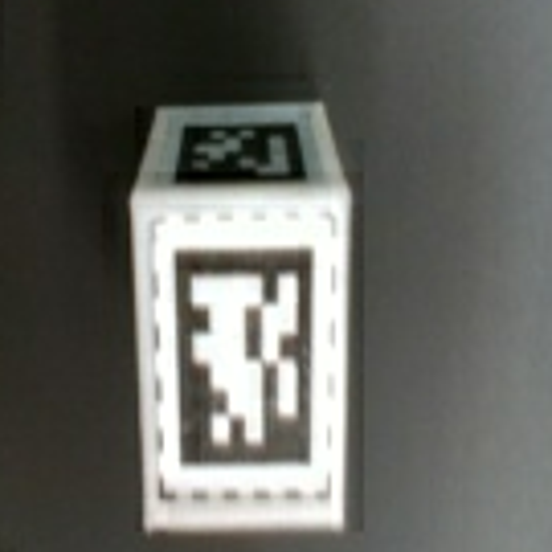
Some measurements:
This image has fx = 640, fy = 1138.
- camera to the spot at pixel (271,541) distance pls
- 137 mm.
- Tell me if the spot at pixel (435,141) is beyond 200 mm from the camera.
- No.
- The spot at pixel (92,300) is how far from the camera?
- 124 mm.
- Compute the depth of the spot at pixel (177,263) in camera coordinates.
- 92 mm.
